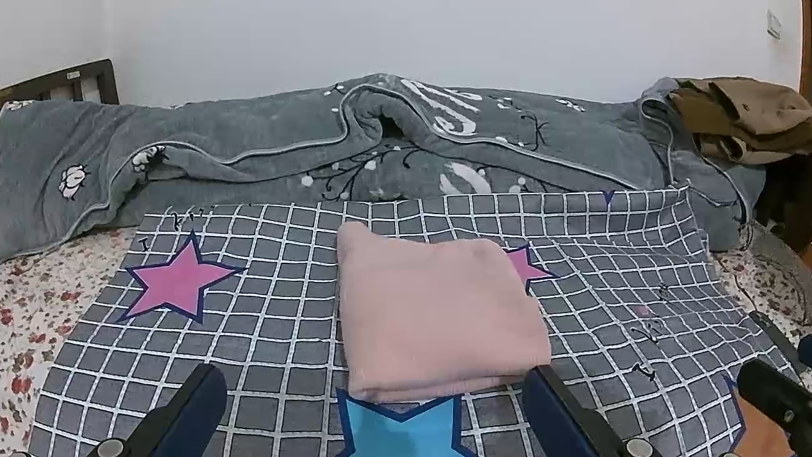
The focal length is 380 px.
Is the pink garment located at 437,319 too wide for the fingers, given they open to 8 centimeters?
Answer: Yes
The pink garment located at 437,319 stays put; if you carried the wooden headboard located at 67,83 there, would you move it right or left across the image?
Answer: Right
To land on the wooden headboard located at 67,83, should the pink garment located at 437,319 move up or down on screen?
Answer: Up
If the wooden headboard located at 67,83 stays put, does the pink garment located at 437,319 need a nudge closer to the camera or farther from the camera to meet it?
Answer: Farther
